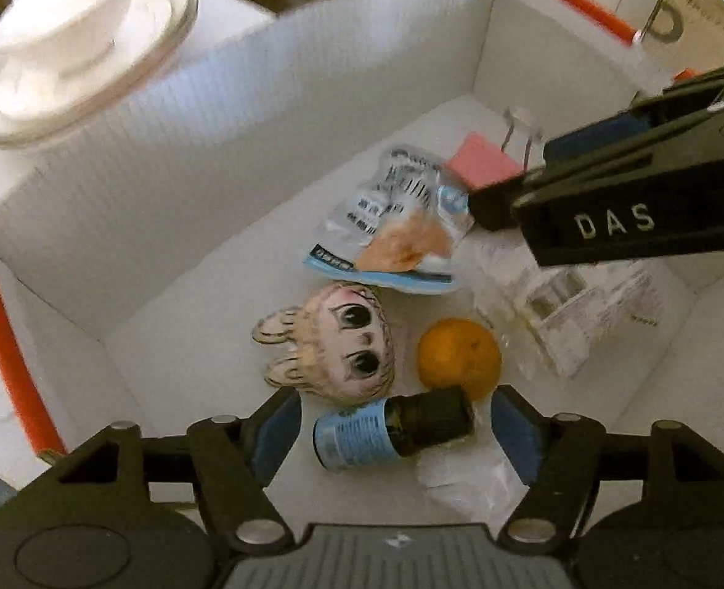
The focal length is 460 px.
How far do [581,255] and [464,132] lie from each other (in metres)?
0.186

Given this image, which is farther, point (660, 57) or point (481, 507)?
point (660, 57)

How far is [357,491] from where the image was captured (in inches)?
7.31

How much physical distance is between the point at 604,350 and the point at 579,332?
5.3 centimetres

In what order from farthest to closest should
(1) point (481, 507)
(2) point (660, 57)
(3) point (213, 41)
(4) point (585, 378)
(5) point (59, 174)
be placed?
(2) point (660, 57), (3) point (213, 41), (4) point (585, 378), (1) point (481, 507), (5) point (59, 174)

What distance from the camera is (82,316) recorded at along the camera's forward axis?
0.188 metres

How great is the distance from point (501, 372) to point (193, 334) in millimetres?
147

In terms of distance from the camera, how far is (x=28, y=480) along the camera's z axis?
0.184 meters

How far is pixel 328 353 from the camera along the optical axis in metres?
0.175

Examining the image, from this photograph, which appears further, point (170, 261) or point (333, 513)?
point (170, 261)

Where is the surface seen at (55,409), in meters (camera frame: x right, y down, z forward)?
(-0.089, 0.033, 0.108)

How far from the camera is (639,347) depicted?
0.685 feet

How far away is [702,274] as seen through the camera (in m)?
0.210

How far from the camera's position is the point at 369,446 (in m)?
0.164

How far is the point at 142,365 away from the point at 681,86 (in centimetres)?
27.2

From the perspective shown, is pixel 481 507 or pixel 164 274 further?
pixel 164 274

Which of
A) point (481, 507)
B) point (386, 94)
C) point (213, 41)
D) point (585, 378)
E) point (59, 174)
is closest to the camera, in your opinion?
point (59, 174)

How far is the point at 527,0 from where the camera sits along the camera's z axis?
7.70 inches

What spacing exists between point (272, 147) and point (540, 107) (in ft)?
0.514

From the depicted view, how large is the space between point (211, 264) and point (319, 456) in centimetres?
11.3

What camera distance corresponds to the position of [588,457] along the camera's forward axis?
7.8 cm

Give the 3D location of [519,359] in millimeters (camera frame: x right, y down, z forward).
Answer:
(72, 30, 202)

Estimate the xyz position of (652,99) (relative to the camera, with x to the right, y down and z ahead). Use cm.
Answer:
(11.4, -7.7, 14.4)
